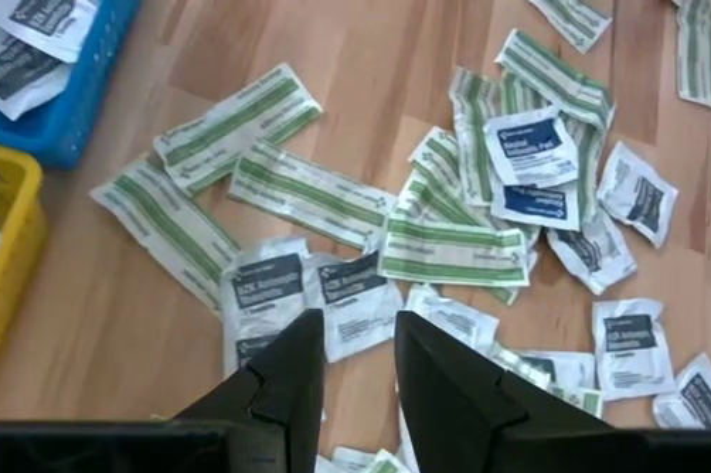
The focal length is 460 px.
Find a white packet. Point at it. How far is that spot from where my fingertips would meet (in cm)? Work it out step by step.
Where the fingertips would meet: pixel (365, 338), depth ≈ 11.0 cm
White packet: pixel (629, 337), depth ≈ 26.7 cm
Forward = object depth - fingertip depth = 26.7 - 11.0 = 15.7 cm
Right of the fingertips ≈ 17.0 cm
Down from the fingertips ≈ 2.7 cm
Straight-line distance = sqrt(forward^2 + right^2 + down^2) = sqrt(15.7^2 + 17.0^2 + 2.7^2) = 23.3 cm
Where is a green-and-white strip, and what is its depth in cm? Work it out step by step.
Location: (268, 112)
Edges: (166, 171), (305, 88)
Span in pixels = sqrt((305 - 166)^2 + (171 - 88)^2) = 162 px
Real span ≈ 8.7 cm
Distance from the camera = focal length * real span / span in pixels = 460 * 8.7 / 162 = 24.7 cm
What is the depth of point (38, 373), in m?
0.20
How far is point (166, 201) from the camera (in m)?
0.22
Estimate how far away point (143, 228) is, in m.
0.21
